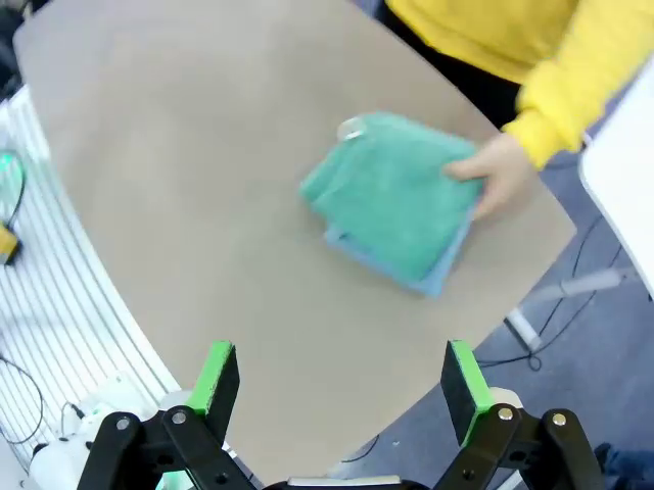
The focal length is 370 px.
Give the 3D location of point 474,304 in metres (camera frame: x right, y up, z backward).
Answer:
(0.199, -0.072, -0.475)

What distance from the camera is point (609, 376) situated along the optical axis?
1.304m

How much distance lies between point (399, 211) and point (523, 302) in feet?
3.930

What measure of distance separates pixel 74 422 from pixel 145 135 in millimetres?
541

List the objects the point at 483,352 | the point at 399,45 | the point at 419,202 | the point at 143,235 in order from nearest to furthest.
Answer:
1. the point at 419,202
2. the point at 143,235
3. the point at 399,45
4. the point at 483,352

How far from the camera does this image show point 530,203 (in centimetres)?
50.9

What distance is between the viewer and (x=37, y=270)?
594 millimetres

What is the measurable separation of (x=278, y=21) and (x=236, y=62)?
0.378 feet

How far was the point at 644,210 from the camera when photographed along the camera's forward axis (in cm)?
51.7

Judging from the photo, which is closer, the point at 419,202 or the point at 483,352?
the point at 419,202

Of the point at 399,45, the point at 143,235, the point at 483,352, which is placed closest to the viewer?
the point at 143,235

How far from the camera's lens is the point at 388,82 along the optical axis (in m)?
0.538

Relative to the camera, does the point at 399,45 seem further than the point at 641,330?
No

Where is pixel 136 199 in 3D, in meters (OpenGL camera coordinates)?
(-0.280, 0.076, -0.487)

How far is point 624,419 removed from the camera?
1261 millimetres

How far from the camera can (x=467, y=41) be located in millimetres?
536

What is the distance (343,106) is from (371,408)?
0.427m

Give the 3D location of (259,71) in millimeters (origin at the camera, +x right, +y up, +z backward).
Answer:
(-111, 285, -535)

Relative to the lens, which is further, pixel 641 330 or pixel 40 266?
pixel 641 330

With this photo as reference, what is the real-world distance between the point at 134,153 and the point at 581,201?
71.06 inches

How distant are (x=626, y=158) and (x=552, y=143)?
0.351 m

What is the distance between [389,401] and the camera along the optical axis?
44.6cm

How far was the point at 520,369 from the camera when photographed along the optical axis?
51.51 inches
